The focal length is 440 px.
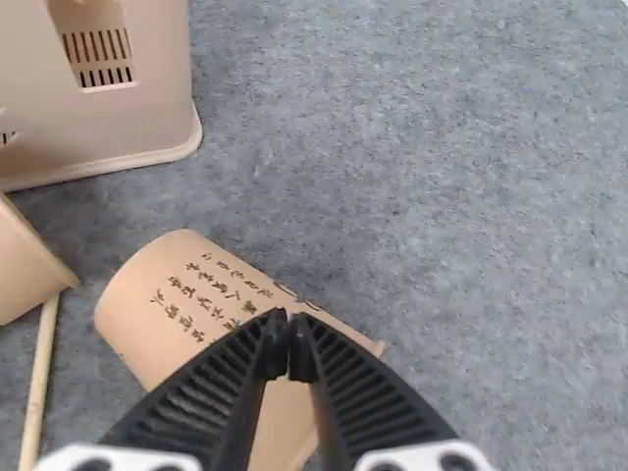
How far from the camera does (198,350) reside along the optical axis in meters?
0.142

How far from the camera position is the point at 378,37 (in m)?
0.294

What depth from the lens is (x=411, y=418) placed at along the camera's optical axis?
0.086 meters

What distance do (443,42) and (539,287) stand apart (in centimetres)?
17.5

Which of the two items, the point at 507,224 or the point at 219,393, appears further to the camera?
the point at 507,224

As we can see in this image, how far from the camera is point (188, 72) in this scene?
0.190m

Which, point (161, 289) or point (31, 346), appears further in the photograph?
point (31, 346)

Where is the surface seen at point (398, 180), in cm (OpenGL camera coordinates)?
(4.3, 3.2, -25.4)

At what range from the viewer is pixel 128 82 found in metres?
0.183

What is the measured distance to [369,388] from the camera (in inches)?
3.72

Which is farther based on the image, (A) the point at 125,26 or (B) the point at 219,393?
(A) the point at 125,26

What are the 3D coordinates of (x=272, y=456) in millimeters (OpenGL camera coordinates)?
(-15, -65, -132)

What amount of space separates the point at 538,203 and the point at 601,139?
7.8 cm

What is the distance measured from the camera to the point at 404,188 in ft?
0.827

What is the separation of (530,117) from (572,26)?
10.9 cm

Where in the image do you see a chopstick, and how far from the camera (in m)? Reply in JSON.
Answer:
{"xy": [39, 383], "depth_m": 0.178}

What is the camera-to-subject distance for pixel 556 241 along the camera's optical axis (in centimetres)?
25.7

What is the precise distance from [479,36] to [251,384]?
302 mm
